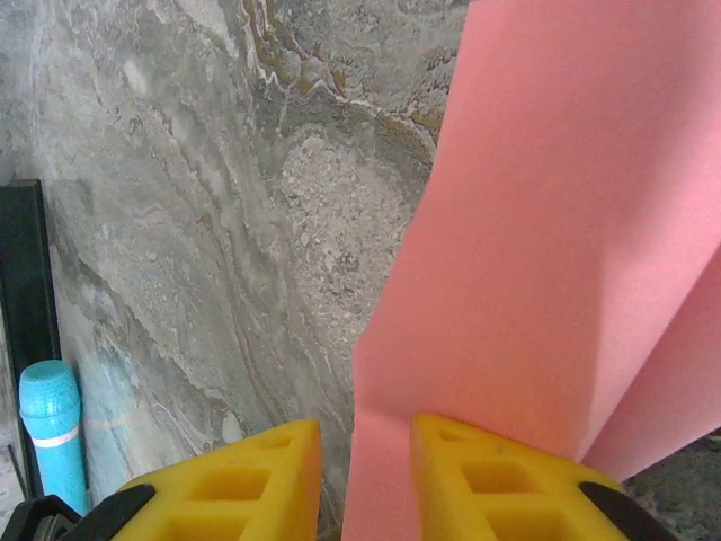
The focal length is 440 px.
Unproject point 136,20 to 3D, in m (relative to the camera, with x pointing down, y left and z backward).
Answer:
(-0.120, 0.108, -0.209)

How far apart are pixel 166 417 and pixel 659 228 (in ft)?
0.843

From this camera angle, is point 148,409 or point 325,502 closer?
point 325,502

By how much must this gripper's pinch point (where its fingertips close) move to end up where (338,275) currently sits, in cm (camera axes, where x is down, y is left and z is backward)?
(-3.4, 0.8, -3.3)

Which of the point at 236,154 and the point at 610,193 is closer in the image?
the point at 610,193

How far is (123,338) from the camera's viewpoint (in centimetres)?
29.0

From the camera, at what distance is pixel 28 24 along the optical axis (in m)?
0.379

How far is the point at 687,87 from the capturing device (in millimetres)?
62

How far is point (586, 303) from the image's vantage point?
73 mm

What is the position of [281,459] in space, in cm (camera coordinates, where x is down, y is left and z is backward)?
(3.1, 1.3, -7.2)

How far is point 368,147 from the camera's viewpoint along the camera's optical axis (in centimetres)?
11.2

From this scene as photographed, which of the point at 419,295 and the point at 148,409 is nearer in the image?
the point at 419,295

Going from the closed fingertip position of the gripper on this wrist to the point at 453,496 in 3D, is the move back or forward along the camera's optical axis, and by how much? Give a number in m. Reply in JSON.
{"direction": "back", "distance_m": 0.033}

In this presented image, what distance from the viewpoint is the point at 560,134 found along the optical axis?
0.074 metres

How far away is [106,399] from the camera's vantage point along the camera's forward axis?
1.130 ft

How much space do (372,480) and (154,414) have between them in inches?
7.64

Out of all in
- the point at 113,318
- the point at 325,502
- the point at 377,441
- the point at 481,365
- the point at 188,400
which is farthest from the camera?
the point at 113,318

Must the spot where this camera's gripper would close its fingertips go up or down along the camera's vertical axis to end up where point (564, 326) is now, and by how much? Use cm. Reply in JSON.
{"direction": "up", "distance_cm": 2.6}

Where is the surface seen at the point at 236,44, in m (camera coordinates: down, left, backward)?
(-0.078, 0.043, -0.150)

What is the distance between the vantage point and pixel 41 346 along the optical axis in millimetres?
445

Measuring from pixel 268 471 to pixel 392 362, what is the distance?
0.145 feet

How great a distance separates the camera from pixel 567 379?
77 mm

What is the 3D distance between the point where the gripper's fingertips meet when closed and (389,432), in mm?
17

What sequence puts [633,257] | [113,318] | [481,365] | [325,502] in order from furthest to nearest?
[113,318], [325,502], [481,365], [633,257]

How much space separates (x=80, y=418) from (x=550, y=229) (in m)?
0.495

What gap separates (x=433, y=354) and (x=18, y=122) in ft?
1.882

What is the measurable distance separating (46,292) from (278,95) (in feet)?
1.420
